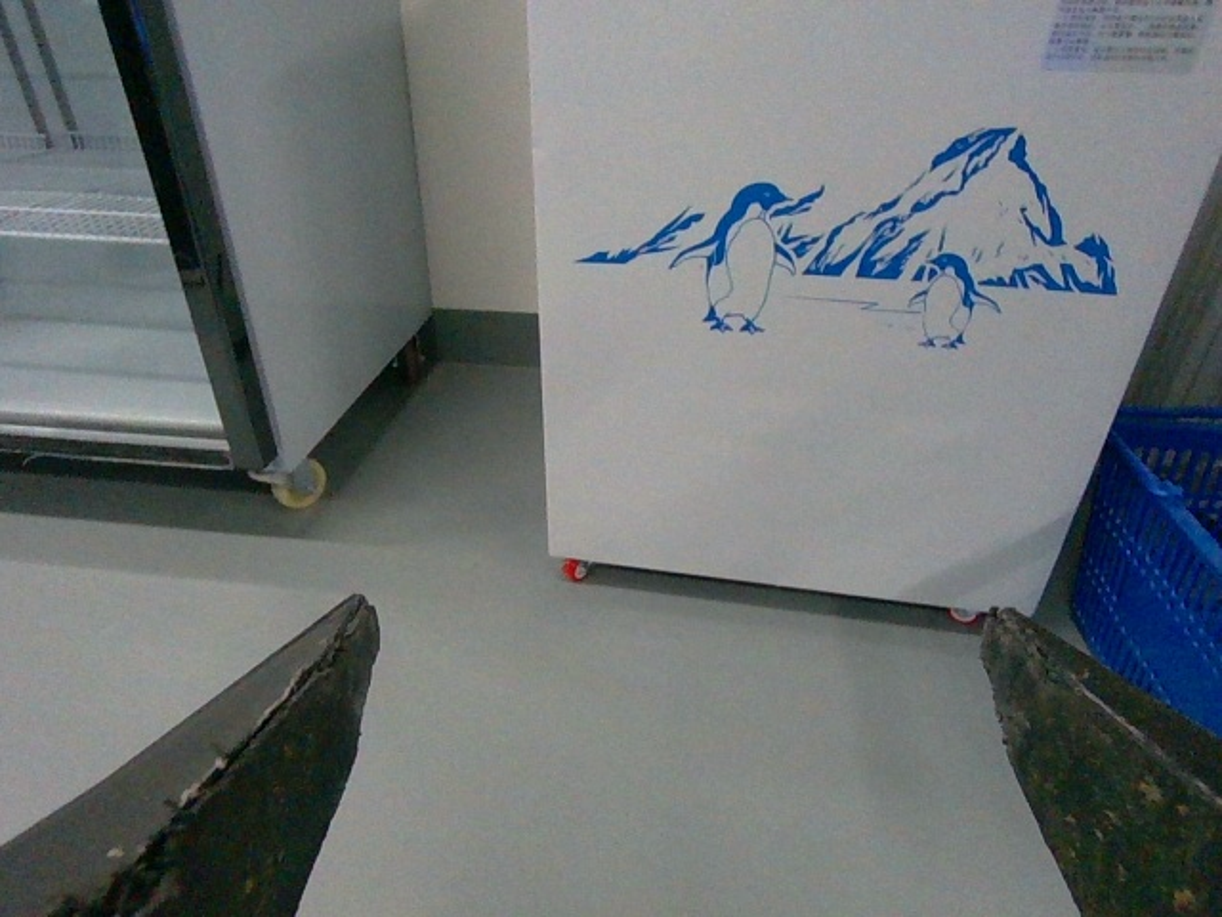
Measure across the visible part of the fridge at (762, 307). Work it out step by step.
Actual size ≈ 48.9 cm
Endpoints: (539, 307), (1158, 307)
Size in pixels = 1158 - 539 = 619 px
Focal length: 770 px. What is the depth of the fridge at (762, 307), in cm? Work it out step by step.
Distance = focal length * actual size / size in pixels = 770 * 48.9 / 619 = 60.8 cm
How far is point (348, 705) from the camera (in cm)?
9.1
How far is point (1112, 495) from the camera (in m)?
0.739
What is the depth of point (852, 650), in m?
0.823
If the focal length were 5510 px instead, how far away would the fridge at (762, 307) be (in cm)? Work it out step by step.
Distance = focal length * actual size / size in pixels = 5510 * 48.9 / 619 = 435.3 cm
